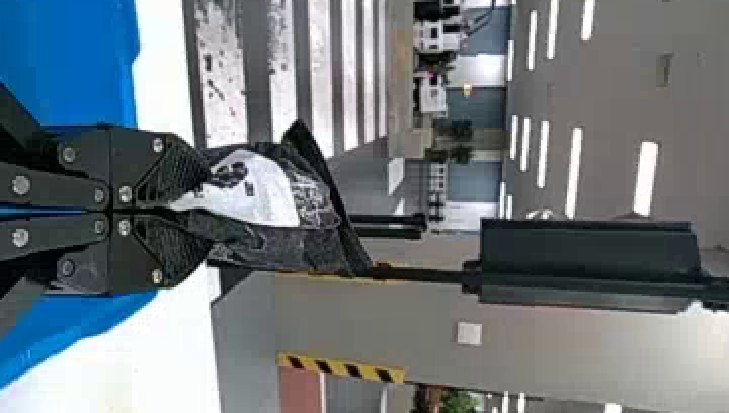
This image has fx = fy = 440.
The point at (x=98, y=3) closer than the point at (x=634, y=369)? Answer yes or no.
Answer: yes
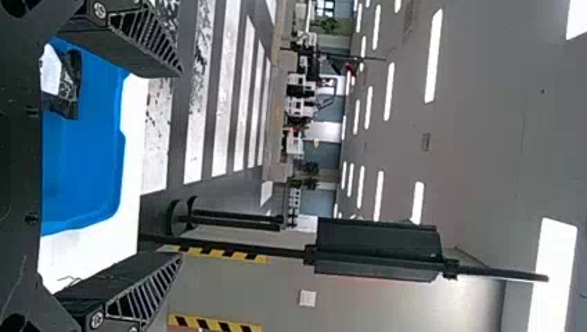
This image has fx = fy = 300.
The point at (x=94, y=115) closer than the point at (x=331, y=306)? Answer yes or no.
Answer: yes
